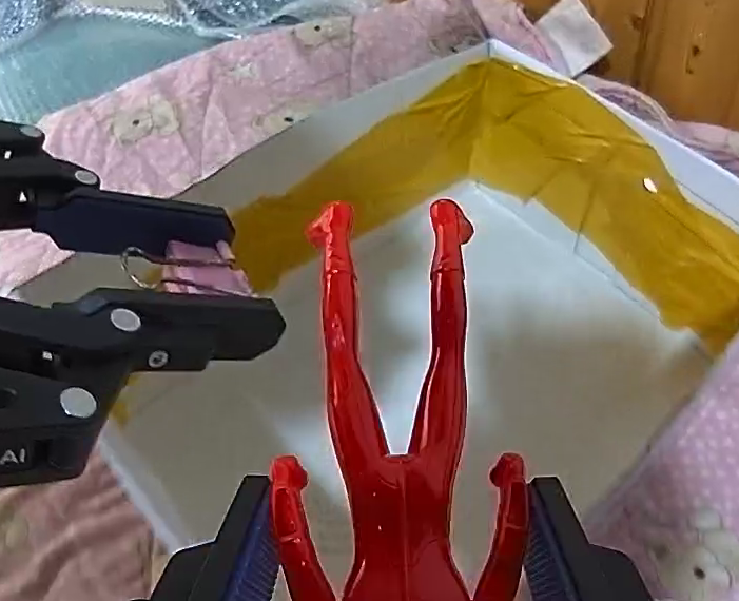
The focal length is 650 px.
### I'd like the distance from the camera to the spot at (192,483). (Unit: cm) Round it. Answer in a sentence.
The image puts the spot at (192,483) at a depth of 32 centimetres.

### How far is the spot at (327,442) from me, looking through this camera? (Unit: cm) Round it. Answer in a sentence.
Measured from the camera, the spot at (327,442) is 33 centimetres away.

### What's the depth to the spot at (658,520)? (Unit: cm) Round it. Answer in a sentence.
From where the picture was taken, the spot at (658,520) is about 30 centimetres away.

